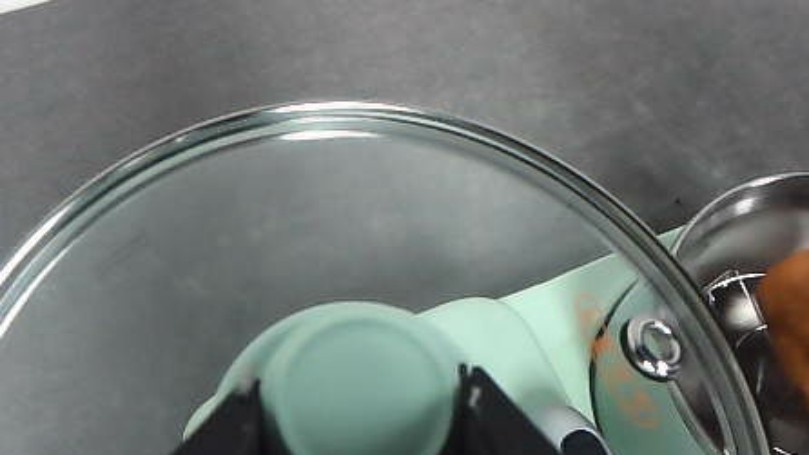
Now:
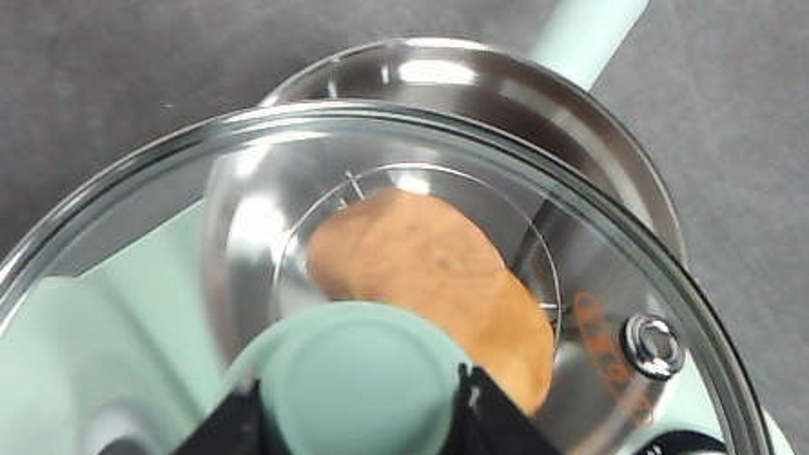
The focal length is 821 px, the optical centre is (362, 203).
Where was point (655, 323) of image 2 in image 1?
moved
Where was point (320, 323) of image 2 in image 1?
moved
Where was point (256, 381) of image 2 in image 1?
on the gripper
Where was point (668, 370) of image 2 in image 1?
moved
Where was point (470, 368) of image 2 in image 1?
on the gripper
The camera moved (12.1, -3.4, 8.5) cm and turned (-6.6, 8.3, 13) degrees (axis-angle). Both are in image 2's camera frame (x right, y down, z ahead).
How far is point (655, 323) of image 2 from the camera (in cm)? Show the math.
Same point in image 1: it moved, so can't triangulate
Estimated depth ≈ 16.3 cm
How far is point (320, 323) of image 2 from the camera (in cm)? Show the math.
Same point in image 1: it moved, so can't triangulate
Estimated depth ≈ 11.5 cm
